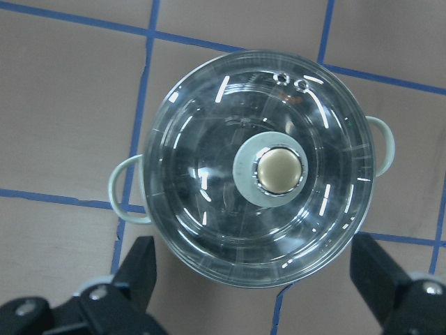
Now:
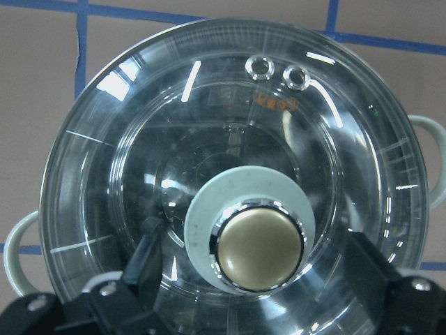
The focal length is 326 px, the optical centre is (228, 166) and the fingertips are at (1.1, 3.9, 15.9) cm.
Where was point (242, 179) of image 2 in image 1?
[269, 137]
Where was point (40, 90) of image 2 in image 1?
[114, 88]
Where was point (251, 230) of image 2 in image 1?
[276, 159]
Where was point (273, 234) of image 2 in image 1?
[288, 161]
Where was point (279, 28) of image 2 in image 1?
[292, 57]
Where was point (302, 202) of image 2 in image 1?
[301, 152]
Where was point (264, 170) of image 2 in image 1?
[281, 134]
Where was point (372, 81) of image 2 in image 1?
[344, 92]
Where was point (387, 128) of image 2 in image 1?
[352, 118]
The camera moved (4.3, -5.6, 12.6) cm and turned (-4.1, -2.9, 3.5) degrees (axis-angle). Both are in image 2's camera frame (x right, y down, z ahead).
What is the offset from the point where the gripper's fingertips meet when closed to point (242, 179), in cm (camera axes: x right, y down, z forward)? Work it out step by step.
Same point in image 1: (269, 137)
Lens distortion: small
With the camera's turn undone = (269, 137) rotated by (4.1, 2.9, -3.5) degrees = (284, 110)
Shift in y = 110 − 179 = -69 px
Pixels from centre = 110 − 166 = -56 px
Depth = (focal length × move down − pixels from centre × move ahead) / shift = (326 × (-5.6) − (-56) × 12.6) / (-69) = (-1825.6 − (-705.6)) / (-69) = -1120 / (-69) = 16.2 cm
Right of the camera = (x − centre x) × depth / focal length = (242 − 228) × 16.2 / 326 = 0.7 cm
Down from the camera = (y − centre y) × depth / focal length = (179 − 166) × 16.2 / 326 = 0.6 cm
Offset = (right, down, depth) − fingertips = (0.7, 0.6, 16.2) − (1.1, 3.9, 15.9) = (-0.4, -3.3, 0.3) cm
Between the fingers? no
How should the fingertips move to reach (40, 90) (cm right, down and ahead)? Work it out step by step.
Same point in image 1: (114, 88)
Lens distortion: small
With the camera's turn undone = (114, 88) rotated by (4.1, 2.9, -3.5) degrees = (125, 71)
Shift in x = 125 − 40 = 85 px
Pixels from centre = 125 − 228 = -103 px
Depth = (focal length × move right − pixels from centre × move ahead) / shift = (326 × 4.3 − (-103) × 12.6) / 85 = (1401.8 − (-1297.8)) / 85 = 2699.6 / 85 = 31.8 cm
Right of the camera = (x − centre x) × depth / focal length = (40 − 228) × 31.8 / 326 = -18.3 cm
Down from the camera = (y − centre y) × depth / focal length = (90 − 166) × 31.8 / 326 = -7.4 cm
Offset = (right, down, depth) − fingertips = (-18.3, -7.4, 31.8) − (1.1, 3.9, 15.9) = (-19.4, -11.3, 15.9) cm
Between the fingers? no
